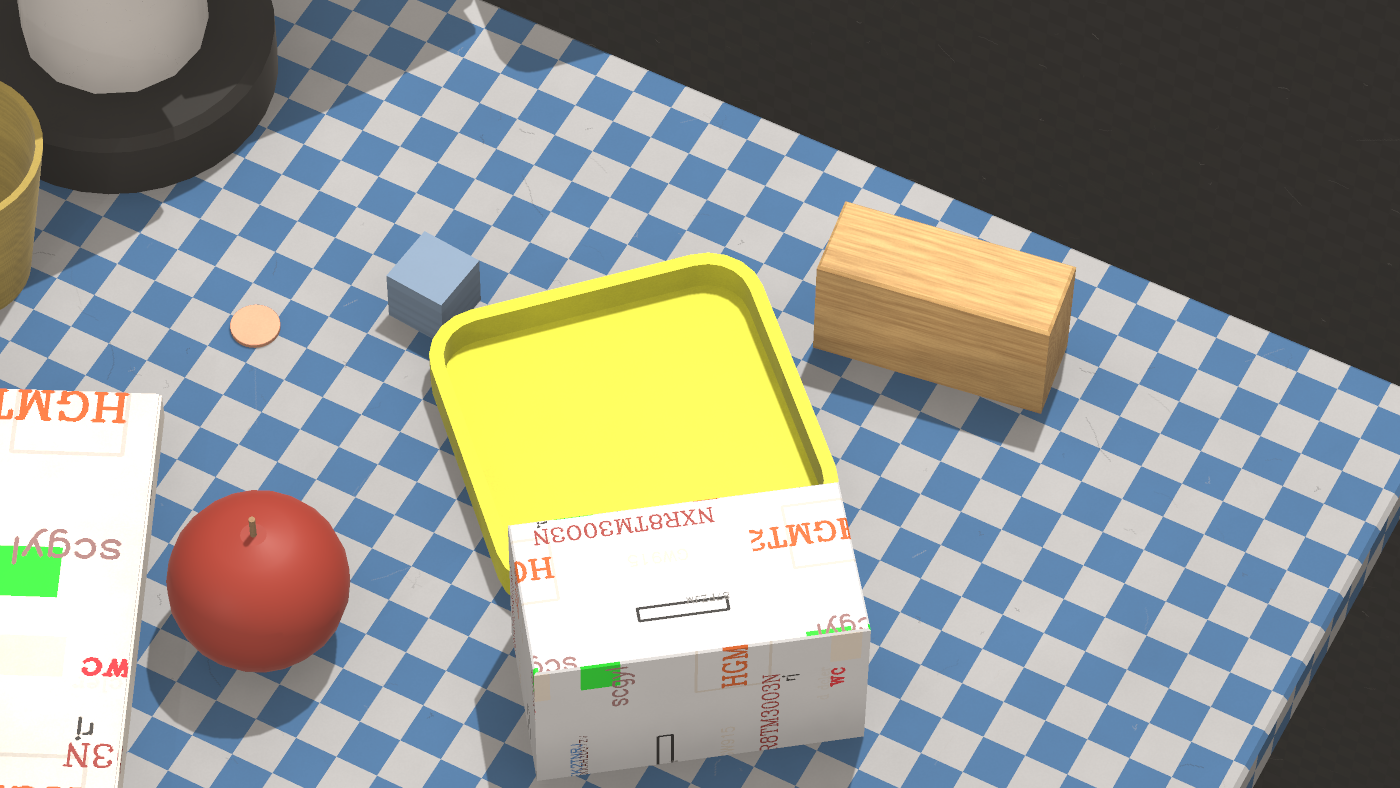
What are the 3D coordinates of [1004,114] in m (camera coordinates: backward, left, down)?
(-2.503, -0.144, -0.132)

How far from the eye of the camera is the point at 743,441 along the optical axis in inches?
81.38

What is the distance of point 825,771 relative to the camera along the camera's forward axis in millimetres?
1985

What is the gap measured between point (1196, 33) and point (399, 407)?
0.490 meters

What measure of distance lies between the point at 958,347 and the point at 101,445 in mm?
335

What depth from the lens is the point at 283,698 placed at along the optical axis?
2.001m

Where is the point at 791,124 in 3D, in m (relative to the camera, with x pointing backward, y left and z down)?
(-2.594, -0.045, -0.132)

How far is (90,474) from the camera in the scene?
80.34 inches

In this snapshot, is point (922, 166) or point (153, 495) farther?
point (922, 166)

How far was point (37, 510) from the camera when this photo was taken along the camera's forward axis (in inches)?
79.95

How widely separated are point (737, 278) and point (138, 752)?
0.310m

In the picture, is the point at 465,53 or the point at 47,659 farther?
the point at 465,53

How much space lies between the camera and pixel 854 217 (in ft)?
6.778

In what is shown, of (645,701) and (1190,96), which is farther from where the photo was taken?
(1190,96)

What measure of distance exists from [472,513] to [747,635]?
0.165m

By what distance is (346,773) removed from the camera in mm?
1982

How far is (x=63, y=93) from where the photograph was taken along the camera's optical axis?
2.123 m

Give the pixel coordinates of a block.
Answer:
(432,285)

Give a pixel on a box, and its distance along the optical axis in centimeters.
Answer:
(688, 630), 193.1 centimeters
